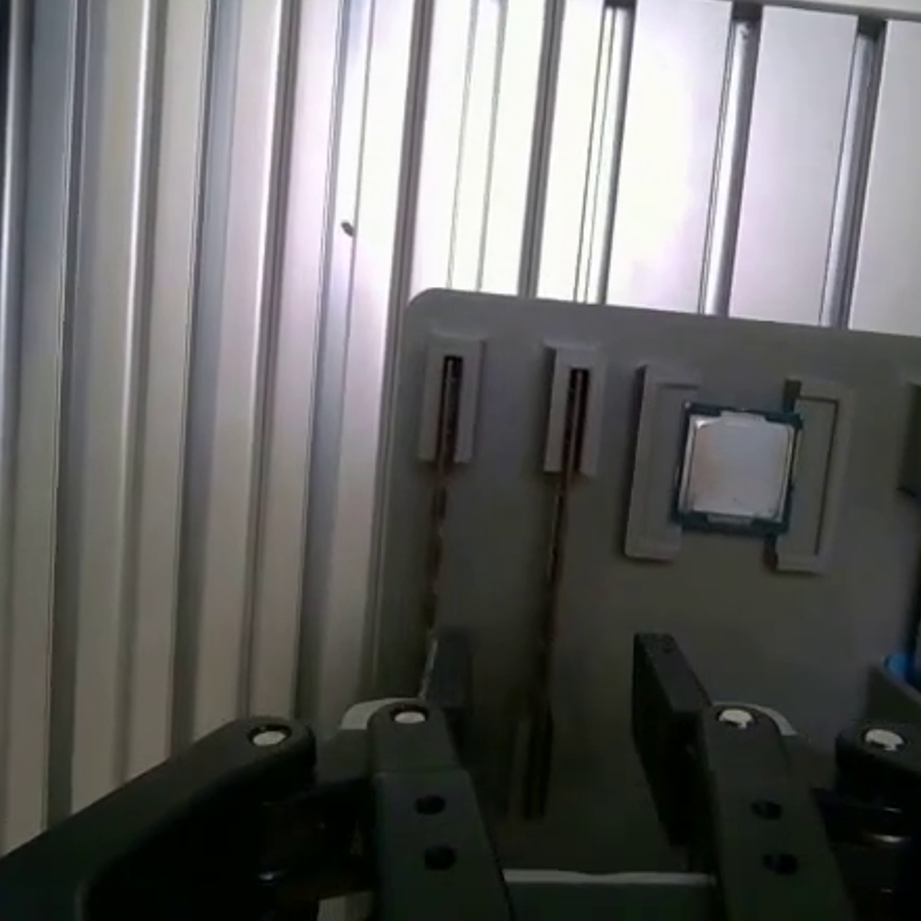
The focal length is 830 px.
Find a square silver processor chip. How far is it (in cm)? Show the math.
Position in the image: (734, 484)
Opposite edges: (730, 527), (743, 411)
Size in the image = sqrt((743 - 730)^2 + (527 - 411)^2) = 117 px
Real size: about 3.5 cm
Depth = focal length * real size / size in the image = 830 * 3.5 / 117 = 24.8 cm
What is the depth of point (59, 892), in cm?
7.5
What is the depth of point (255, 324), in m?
0.256
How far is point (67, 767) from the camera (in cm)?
27.0
